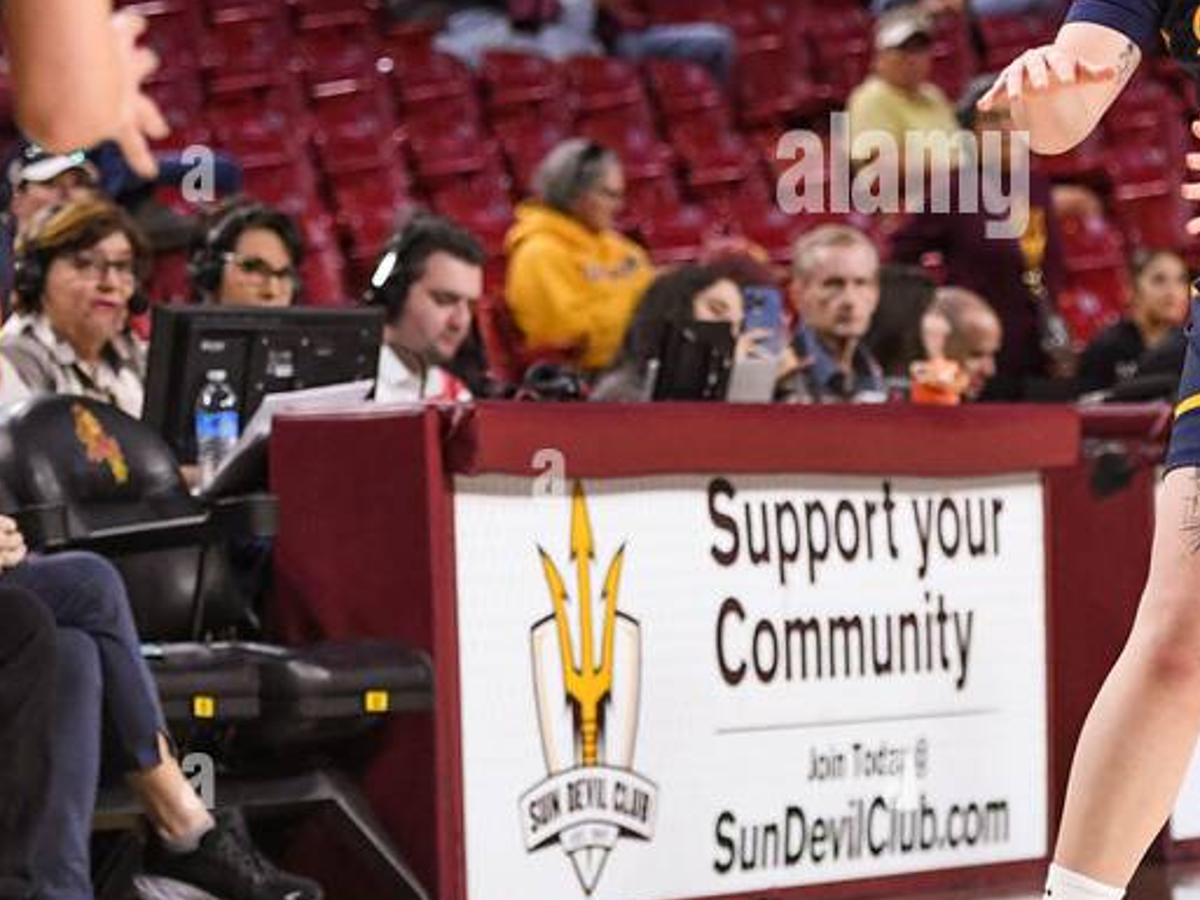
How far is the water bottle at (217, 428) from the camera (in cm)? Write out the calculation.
Endpoints: (209, 371), (208, 488)
Real size: about 26.8 cm
Size in pixels = sqrt((209 - 208)^2 + (488 - 371)^2) = 117 px
Focal length: about 3490 px
Distance = focal length * real size / size in pixels = 3490 * 26.8 / 117 = 799.4 cm
